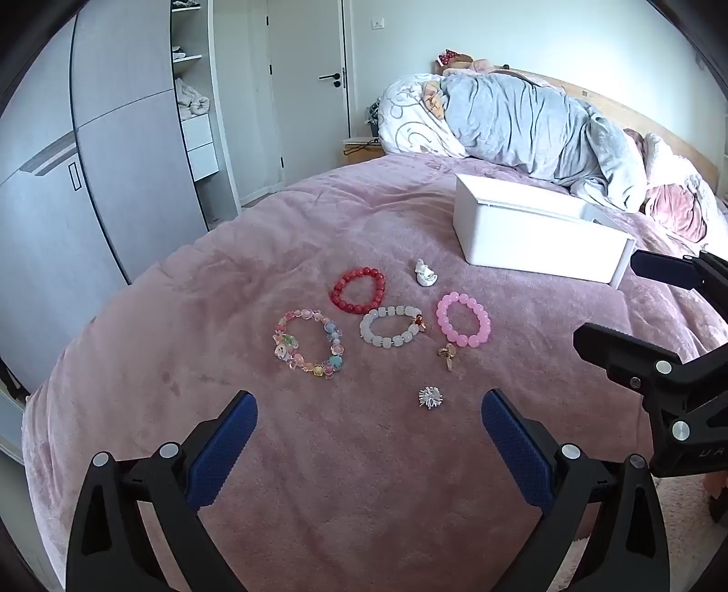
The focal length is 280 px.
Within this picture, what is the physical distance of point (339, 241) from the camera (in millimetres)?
407

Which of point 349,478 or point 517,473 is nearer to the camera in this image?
point 517,473

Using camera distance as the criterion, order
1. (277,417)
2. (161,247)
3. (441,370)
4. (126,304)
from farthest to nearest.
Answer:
(161,247) → (126,304) → (441,370) → (277,417)

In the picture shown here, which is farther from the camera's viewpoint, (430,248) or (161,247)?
(161,247)

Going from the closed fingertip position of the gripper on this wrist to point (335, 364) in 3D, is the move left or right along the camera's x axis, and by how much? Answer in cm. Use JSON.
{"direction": "left", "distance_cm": 2.9}

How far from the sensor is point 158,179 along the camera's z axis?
1.032 m

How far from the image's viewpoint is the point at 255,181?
2.210 m

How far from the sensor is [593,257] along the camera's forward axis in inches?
12.68

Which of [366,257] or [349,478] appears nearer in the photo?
[349,478]

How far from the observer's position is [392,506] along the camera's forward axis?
159 mm

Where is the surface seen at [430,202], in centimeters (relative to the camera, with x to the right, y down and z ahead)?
(13.0, -22.9, 52.9)

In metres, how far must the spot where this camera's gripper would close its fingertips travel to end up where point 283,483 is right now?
0.111

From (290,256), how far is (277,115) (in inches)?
93.87

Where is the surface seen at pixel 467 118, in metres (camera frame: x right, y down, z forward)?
(0.366, -0.712, 0.786)

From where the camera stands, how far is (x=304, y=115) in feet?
5.944

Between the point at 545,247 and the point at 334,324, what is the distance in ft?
1.018

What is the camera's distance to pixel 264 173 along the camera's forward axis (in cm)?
225.0

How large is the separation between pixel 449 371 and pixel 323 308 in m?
0.150

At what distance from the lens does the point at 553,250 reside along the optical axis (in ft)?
1.089

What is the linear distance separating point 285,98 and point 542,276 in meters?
2.443

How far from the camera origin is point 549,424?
193 mm

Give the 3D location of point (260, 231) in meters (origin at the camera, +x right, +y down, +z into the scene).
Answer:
(-0.172, -0.135, 0.418)

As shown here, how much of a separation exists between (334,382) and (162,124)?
5.273ft

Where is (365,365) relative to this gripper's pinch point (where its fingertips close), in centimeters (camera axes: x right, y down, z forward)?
(-0.1, 1.2, 12.2)

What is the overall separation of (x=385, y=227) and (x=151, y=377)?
388mm

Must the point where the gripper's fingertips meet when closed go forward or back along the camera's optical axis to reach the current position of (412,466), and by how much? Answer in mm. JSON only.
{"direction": "forward", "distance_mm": 51}

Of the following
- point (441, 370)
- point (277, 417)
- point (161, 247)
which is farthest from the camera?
point (161, 247)
